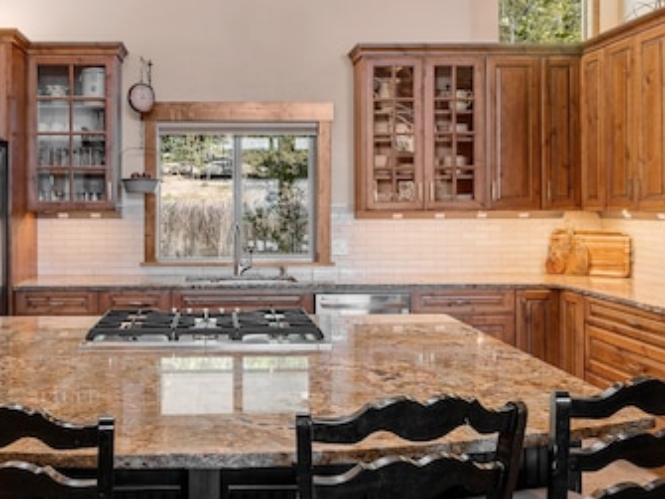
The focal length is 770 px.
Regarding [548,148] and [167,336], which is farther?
[548,148]

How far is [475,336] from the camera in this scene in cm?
299

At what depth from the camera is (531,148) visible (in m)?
5.58

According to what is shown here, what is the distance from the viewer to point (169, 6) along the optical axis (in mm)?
5461

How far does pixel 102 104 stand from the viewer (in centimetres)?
510

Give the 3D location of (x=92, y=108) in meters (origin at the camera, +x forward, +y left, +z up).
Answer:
(5.13, 1.67, 0.98)

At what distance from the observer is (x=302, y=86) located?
5.63 meters

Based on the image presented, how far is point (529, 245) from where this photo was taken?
5.97 meters

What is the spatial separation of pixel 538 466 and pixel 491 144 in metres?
3.51

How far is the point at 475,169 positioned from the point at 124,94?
2.56 m

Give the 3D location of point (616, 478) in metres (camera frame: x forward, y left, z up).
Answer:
(4.22, -1.42, -1.15)

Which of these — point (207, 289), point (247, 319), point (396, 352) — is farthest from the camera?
point (207, 289)

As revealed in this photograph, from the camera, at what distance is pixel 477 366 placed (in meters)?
2.44

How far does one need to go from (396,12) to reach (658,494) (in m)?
4.55

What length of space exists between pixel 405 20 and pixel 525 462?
4.12m

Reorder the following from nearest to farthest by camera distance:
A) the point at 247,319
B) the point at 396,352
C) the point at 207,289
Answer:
1. the point at 396,352
2. the point at 247,319
3. the point at 207,289

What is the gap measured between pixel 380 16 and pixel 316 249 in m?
1.78

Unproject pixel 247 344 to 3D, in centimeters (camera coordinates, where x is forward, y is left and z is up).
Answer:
(264, 30, -33)

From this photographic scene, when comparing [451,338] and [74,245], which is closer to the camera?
[451,338]

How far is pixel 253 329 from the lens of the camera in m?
2.86

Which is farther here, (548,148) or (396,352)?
(548,148)

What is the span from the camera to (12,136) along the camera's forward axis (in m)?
4.72

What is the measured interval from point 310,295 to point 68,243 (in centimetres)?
185
